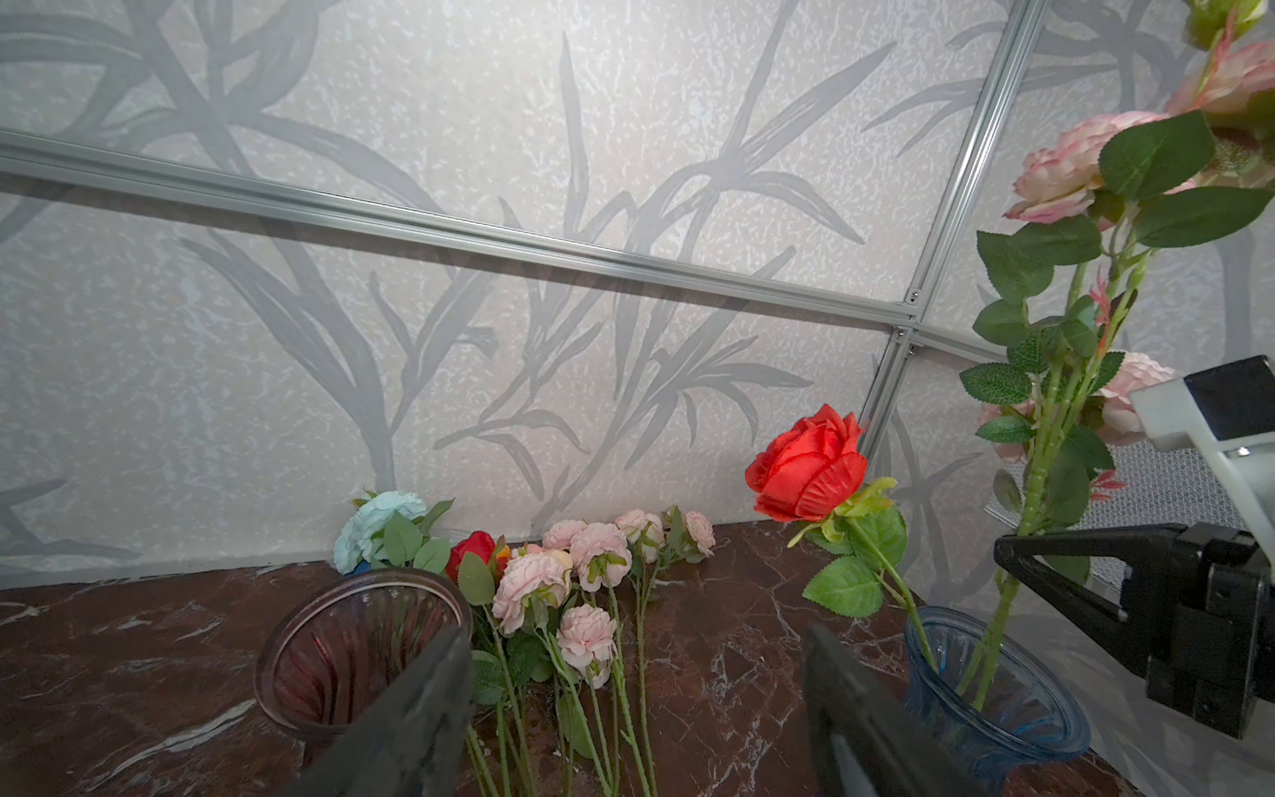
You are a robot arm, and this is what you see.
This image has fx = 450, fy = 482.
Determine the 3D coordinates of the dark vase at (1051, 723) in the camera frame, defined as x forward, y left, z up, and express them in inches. (11.1, -10.3, -7.6)
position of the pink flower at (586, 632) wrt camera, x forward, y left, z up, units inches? (17.8, 1.9, -8.8)
